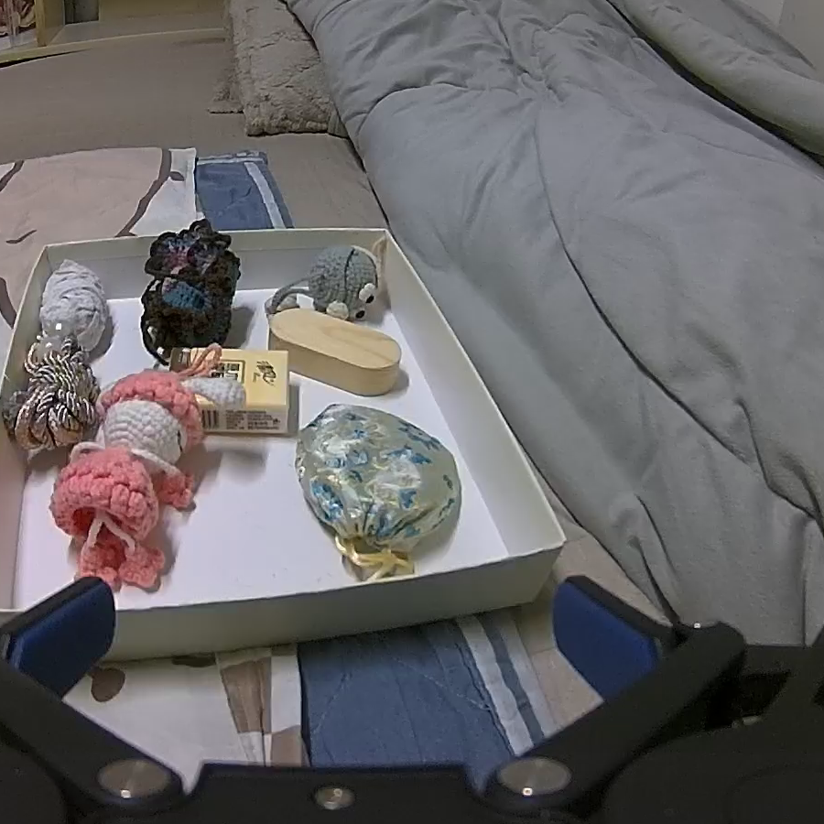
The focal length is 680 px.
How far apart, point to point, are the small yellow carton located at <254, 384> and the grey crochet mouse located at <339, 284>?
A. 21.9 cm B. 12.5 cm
B
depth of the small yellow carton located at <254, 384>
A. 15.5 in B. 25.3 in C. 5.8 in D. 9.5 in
A
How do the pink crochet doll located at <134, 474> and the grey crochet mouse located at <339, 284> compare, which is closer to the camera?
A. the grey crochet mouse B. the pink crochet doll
B
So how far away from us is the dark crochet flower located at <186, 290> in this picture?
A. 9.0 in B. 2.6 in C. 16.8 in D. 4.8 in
C
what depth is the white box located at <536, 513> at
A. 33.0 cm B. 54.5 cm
A
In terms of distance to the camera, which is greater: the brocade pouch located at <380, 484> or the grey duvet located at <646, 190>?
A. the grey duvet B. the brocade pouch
A
